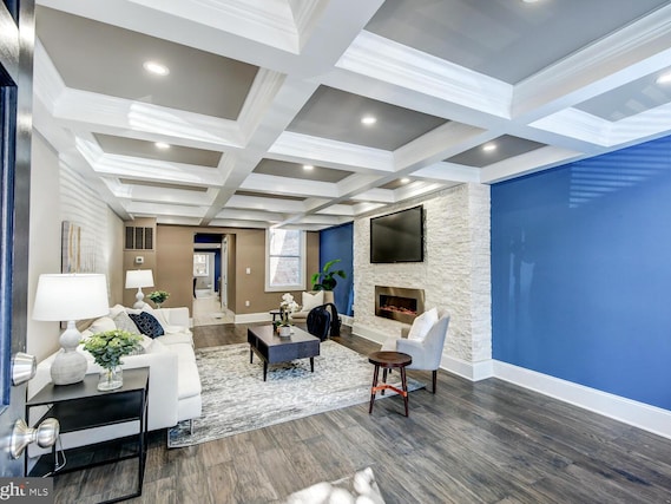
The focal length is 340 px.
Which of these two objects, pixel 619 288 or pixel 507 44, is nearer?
pixel 507 44

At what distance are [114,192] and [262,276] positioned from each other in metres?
4.47

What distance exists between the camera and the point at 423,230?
17.1 ft

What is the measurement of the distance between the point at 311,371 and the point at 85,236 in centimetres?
324

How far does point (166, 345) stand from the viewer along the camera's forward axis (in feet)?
14.7

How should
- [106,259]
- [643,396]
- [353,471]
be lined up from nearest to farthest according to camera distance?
1. [353,471]
2. [643,396]
3. [106,259]

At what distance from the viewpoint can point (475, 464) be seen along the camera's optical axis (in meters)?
2.49

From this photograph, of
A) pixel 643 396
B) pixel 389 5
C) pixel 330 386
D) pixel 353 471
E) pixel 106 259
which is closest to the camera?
pixel 389 5

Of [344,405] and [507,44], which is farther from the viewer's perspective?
[344,405]

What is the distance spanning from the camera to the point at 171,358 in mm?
2767

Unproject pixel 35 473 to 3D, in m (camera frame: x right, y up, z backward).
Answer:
(-2.11, -1.57, -2.46)

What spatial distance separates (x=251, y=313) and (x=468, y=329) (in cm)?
584

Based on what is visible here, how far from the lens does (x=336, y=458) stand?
2605 millimetres

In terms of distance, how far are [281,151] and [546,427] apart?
360cm

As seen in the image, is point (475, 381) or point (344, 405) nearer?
point (344, 405)

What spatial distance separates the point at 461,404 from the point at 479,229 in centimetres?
224

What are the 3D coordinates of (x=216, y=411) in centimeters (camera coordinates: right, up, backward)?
(-120, -161, -345)

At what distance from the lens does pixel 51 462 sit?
2.60 m

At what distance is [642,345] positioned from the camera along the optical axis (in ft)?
9.84

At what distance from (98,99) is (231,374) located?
3389 mm

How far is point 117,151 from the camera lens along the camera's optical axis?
3851 mm

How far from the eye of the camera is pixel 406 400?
3249 millimetres

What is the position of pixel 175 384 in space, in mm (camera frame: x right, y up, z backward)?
(-1295, -1072, -2778)
